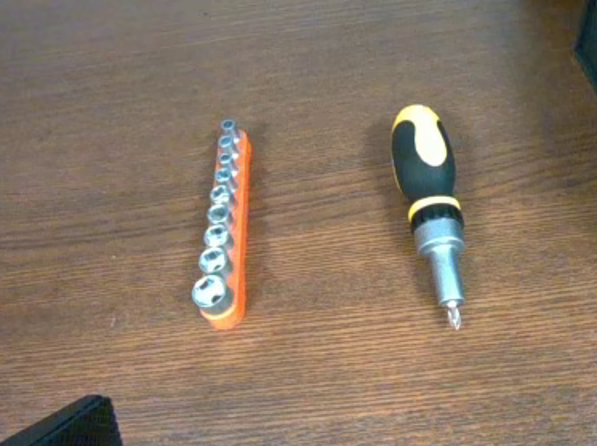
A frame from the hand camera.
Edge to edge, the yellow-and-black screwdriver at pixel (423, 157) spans 2 cm.
